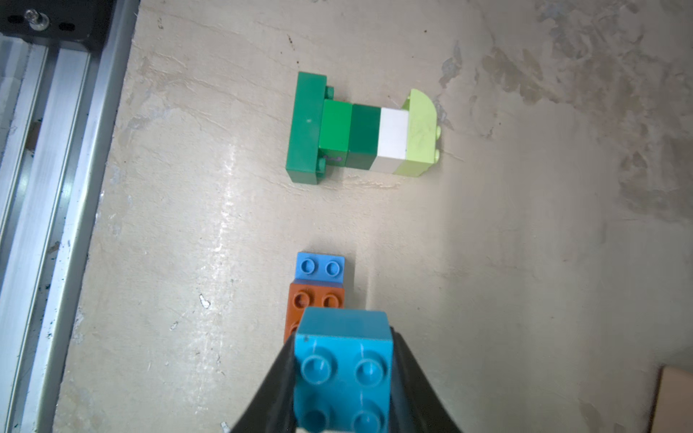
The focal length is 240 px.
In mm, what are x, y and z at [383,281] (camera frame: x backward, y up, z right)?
(-180, -46, 30)

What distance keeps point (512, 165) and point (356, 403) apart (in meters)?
0.206

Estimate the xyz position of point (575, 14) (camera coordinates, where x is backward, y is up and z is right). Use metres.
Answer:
(-0.222, 0.171, 0.213)

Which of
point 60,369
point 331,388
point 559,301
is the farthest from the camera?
point 559,301

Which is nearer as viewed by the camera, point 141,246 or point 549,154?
point 141,246

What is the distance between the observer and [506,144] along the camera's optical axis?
20.1 cm

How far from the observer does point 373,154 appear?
0.161 metres

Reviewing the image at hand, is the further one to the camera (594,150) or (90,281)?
(594,150)

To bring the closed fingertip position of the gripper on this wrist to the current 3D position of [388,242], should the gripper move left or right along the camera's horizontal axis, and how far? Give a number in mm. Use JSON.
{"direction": "right", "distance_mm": 34}

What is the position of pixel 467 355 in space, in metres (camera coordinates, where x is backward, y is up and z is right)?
(-0.178, -0.097, 0.092)

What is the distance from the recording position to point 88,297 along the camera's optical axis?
0.535 feet

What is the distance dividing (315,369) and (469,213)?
0.165 metres

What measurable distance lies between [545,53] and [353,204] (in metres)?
0.214

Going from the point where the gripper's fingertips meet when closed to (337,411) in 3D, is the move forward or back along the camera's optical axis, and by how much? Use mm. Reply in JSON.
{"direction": "back", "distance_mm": 19}

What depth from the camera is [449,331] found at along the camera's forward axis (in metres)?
0.179

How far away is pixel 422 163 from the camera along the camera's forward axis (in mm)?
165

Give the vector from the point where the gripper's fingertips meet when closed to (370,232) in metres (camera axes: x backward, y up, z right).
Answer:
(-0.088, 0.038, 0.021)

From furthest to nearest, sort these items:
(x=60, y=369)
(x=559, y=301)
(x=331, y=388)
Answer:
(x=559, y=301) → (x=60, y=369) → (x=331, y=388)

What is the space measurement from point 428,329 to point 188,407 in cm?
17.0

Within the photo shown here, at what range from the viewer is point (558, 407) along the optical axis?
180 mm

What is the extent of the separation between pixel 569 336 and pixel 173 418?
0.949ft

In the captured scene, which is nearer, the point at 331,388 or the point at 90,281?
the point at 331,388

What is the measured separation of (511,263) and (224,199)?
0.731 ft

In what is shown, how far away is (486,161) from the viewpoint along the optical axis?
19.8 centimetres

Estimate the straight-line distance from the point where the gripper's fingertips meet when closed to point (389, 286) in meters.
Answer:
0.091

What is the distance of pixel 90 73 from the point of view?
0.595 ft

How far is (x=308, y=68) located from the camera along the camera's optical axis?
195 mm
